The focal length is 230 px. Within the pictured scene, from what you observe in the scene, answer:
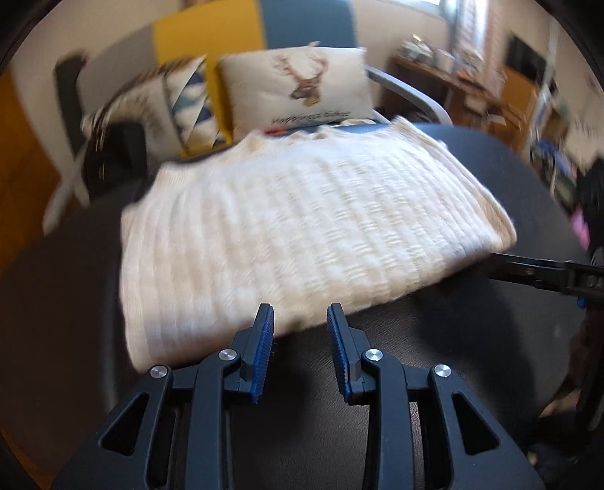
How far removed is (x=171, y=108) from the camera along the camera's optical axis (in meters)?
0.540

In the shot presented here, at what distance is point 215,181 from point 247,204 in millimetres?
61

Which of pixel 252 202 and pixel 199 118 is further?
pixel 199 118

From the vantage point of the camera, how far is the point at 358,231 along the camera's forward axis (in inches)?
7.68

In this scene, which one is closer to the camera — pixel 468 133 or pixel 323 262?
pixel 323 262

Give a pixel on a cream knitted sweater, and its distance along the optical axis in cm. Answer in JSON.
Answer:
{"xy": [302, 225], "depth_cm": 19.7}

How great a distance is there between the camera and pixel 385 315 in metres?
0.184

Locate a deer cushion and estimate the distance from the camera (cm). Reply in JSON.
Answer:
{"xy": [302, 90], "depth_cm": 61.9}

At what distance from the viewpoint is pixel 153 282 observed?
169 mm

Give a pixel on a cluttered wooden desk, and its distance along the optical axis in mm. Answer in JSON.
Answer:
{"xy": [453, 78], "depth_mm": 729}

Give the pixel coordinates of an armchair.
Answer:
[241, 34]

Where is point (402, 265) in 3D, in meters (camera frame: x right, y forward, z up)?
(0.087, 0.181, -0.014)

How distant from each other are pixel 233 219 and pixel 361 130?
26.8cm

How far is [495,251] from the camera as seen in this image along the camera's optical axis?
0.197 m

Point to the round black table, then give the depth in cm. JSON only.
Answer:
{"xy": [434, 333], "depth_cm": 17.0}

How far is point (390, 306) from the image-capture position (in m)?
0.188

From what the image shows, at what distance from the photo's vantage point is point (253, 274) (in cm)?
17.6

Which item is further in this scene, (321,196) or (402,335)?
(321,196)

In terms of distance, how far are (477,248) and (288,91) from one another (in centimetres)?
69.0

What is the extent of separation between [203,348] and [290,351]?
0.222 ft

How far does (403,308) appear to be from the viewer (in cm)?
18.6

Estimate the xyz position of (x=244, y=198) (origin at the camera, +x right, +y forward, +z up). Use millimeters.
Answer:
(-53, 215, 49)
